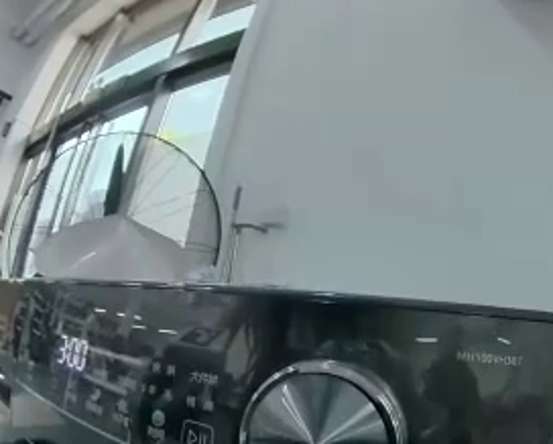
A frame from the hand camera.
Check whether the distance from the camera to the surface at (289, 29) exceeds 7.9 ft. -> no
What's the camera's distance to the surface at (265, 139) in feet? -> approx. 4.0 ft
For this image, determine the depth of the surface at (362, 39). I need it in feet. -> approx. 4.1 ft
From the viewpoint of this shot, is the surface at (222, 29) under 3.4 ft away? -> no
